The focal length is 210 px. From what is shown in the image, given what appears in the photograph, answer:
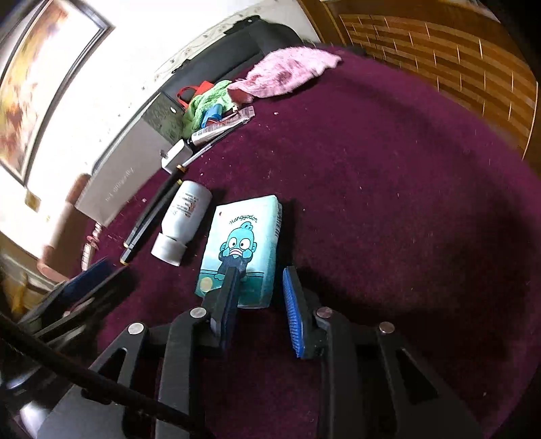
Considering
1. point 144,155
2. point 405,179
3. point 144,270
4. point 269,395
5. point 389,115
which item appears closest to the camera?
point 269,395

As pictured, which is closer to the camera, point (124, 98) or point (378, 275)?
point (378, 275)

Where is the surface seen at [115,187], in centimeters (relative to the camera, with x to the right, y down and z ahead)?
(-29.0, -6.8, 34.3)

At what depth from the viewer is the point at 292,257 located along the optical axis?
5.23 inches

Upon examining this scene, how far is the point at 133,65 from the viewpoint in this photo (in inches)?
37.47

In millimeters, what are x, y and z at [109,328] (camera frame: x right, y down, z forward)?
(-219, 155, 215)

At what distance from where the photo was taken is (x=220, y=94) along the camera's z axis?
338 mm

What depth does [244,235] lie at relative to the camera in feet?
0.449

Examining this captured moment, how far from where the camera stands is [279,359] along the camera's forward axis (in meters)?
0.103

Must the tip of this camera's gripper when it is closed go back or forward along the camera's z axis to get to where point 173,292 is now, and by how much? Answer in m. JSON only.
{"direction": "forward", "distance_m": 0.047}

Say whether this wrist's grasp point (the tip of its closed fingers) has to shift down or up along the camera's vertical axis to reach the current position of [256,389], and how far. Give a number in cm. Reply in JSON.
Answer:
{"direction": "down", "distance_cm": 6.7}

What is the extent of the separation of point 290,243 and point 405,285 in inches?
3.09

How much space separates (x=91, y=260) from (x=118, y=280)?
42.4 cm

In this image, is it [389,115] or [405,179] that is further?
[389,115]

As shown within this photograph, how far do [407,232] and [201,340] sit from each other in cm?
11.8

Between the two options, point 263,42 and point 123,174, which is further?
point 263,42

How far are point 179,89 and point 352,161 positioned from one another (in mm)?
1336

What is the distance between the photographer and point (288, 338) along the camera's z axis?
107 mm

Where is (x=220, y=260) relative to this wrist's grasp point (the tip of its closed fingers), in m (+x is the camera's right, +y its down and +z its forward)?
(-0.028, -0.010, 0.008)

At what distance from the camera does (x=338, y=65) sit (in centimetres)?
20.9

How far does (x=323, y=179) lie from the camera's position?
0.149 metres

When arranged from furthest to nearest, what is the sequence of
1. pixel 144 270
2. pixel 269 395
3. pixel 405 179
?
pixel 144 270 > pixel 405 179 > pixel 269 395

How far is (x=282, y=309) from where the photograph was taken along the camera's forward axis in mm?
119

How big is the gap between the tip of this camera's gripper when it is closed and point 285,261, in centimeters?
1.9

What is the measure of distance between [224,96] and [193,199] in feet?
0.837

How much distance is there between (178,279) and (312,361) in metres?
0.139

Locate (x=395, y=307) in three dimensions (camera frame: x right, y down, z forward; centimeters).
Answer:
(7.0, 4.5, 8.5)
